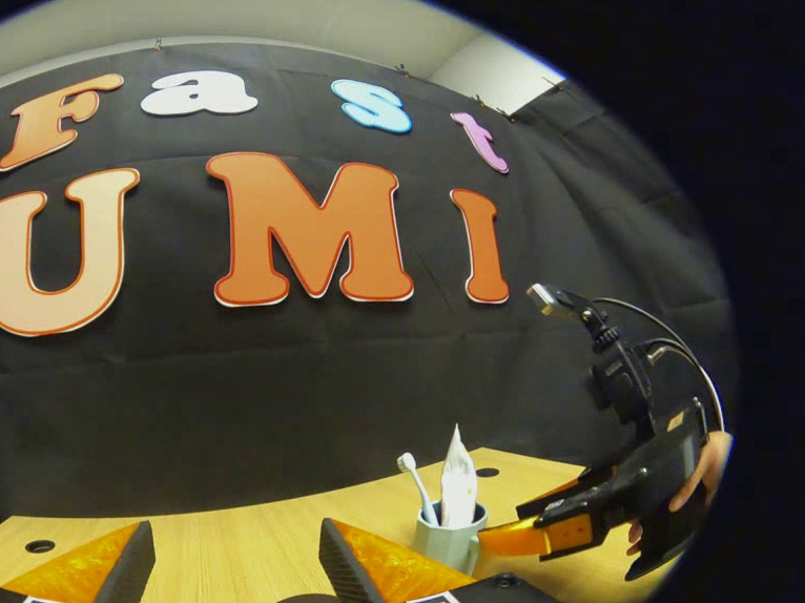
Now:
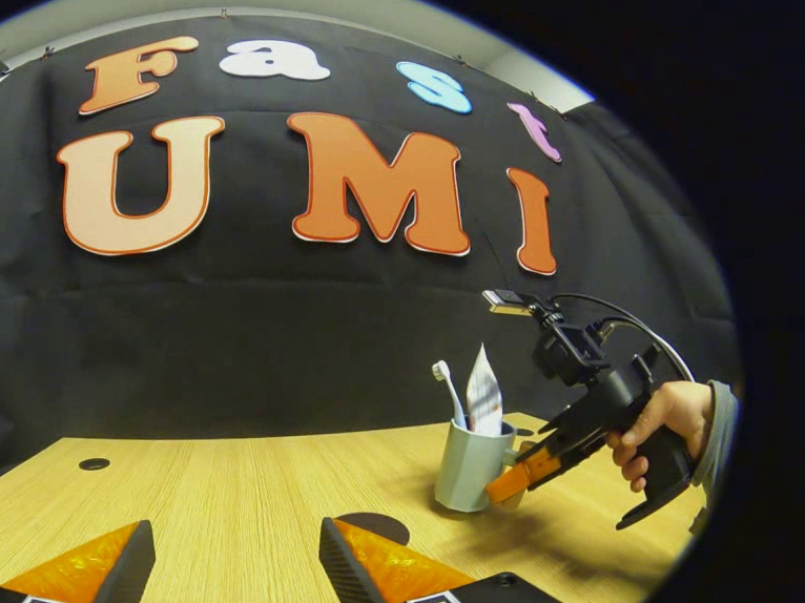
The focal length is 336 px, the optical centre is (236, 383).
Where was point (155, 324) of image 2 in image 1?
[80, 406]
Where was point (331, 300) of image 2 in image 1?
[263, 367]
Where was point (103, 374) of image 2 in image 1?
[37, 457]
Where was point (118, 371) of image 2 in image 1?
[50, 454]
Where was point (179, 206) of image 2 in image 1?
[93, 278]
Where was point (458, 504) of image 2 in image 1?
hidden
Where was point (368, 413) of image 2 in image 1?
[317, 477]
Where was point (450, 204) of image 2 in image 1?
[388, 242]
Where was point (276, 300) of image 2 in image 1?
[203, 373]
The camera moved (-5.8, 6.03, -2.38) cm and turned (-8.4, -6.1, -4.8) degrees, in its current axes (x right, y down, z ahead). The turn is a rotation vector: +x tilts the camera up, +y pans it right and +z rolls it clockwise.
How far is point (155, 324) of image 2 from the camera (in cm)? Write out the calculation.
Match in image 1: (80, 406)
Lens distortion: too large to triangulate
Depth ≈ 54.1 cm
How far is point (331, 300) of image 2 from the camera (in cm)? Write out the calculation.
Match in image 1: (263, 367)
Lens distortion: too large to triangulate
Depth ≈ 54.5 cm
